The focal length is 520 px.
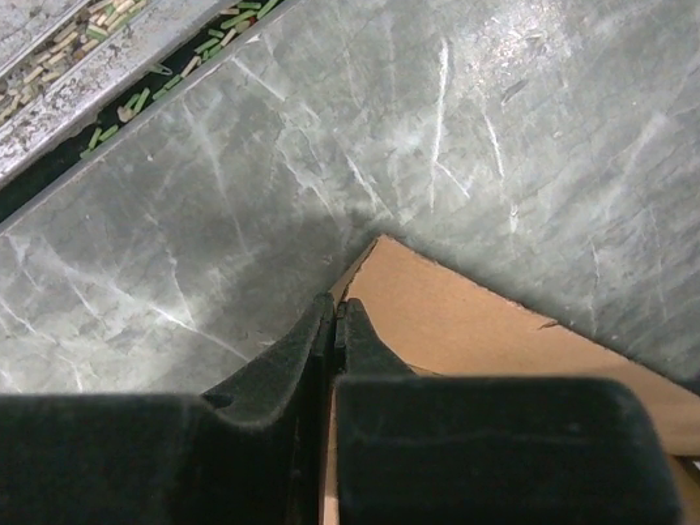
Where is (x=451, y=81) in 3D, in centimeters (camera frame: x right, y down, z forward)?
(2.9, -5.2, 14.4)

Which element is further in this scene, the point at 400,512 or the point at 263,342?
the point at 263,342

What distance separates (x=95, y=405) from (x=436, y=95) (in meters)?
0.133

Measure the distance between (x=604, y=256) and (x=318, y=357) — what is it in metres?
0.138

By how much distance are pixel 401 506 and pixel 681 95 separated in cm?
17.2

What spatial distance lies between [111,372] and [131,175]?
8.7 centimetres

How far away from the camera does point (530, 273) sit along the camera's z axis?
19.1 cm

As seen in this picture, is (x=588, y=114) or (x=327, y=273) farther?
(x=327, y=273)

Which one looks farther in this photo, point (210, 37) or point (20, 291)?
point (20, 291)

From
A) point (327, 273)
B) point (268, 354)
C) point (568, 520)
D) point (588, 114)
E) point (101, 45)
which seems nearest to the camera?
point (568, 520)

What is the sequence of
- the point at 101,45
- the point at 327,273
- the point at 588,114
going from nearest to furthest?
the point at 101,45 < the point at 588,114 < the point at 327,273

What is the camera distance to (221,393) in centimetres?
8.0

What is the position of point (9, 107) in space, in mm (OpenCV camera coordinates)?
(-96, -44, 143)

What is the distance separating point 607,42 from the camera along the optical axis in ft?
0.464

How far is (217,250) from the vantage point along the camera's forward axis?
0.558 ft

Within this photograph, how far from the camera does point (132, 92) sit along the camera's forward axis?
0.504ft

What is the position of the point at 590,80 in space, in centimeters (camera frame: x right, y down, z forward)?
(7.1, -5.4, 14.8)

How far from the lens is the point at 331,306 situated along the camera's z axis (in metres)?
0.136

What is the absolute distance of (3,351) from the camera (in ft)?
0.613

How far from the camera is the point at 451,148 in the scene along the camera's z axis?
6.16 inches

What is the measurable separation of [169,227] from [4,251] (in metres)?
0.052

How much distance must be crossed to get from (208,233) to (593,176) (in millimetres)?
128

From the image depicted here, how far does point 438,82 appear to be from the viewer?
0.144 m
